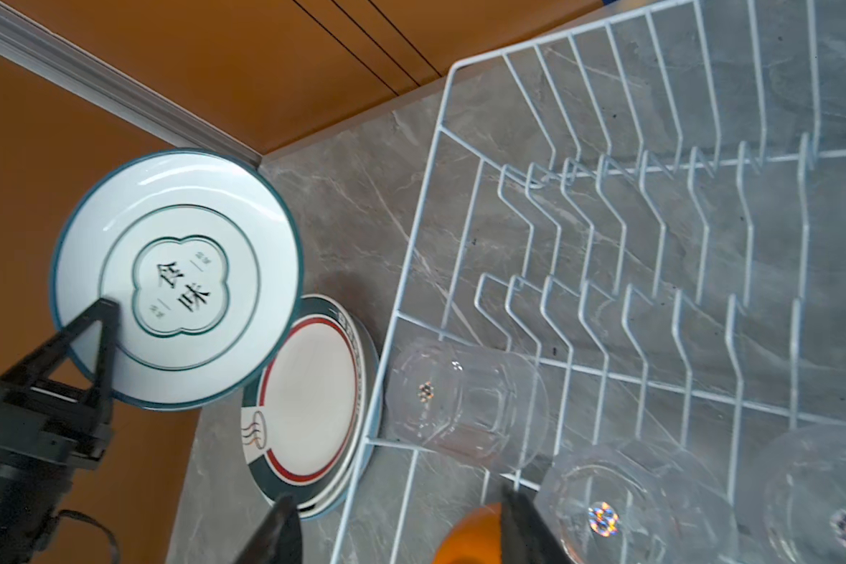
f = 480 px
Question: Tell me the width of the plate at x=179, y=239 in the real world. In cm, please.
Answer: 17.7 centimeters.

Question: depth from camera for the plate at x=179, y=239
In cm, please.
Answer: 37.0 centimeters.

